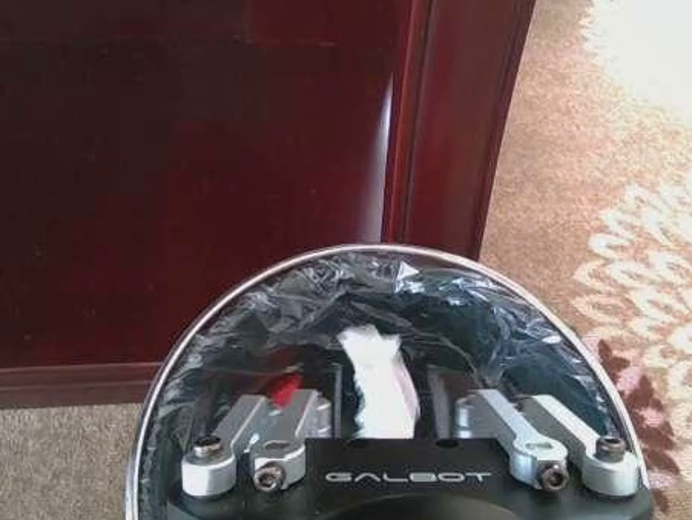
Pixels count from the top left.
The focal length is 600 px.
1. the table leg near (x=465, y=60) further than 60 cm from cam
no
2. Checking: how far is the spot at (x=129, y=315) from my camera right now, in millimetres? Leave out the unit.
531
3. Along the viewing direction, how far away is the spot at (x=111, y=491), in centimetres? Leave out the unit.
51.5
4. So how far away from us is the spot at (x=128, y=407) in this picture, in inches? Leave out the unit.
21.9
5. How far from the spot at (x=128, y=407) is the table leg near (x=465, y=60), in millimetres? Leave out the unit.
425
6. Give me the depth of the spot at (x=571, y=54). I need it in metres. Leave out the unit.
0.935
